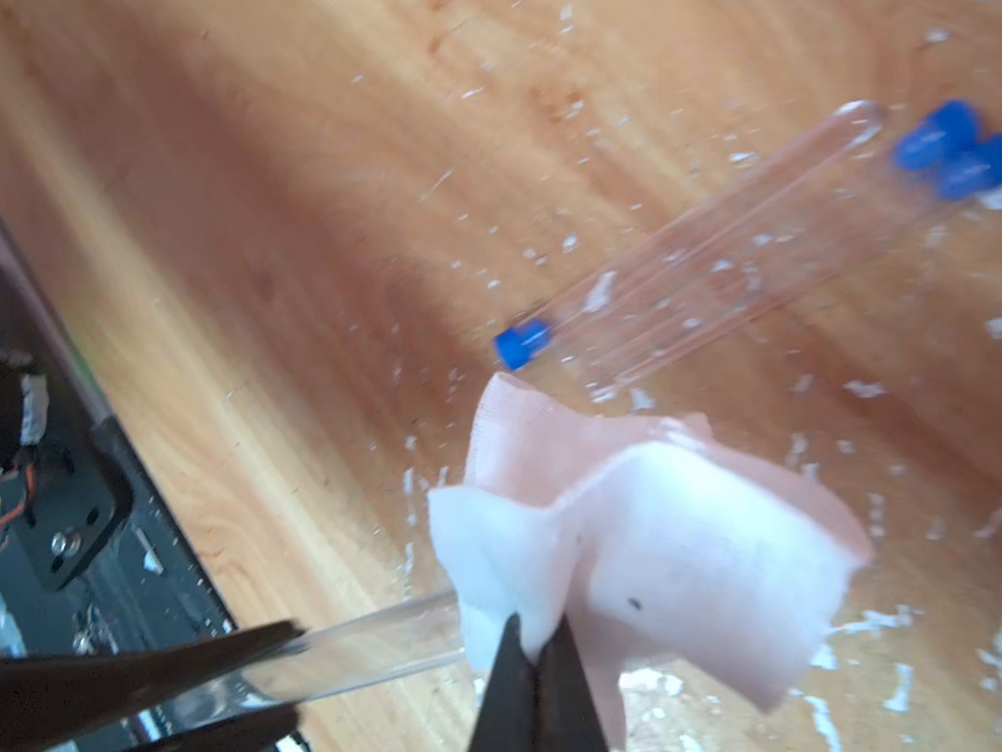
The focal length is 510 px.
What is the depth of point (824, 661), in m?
0.18
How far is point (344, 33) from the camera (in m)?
0.26
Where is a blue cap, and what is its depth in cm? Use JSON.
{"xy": [520, 342], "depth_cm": 20.8}
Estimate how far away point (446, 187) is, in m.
0.24
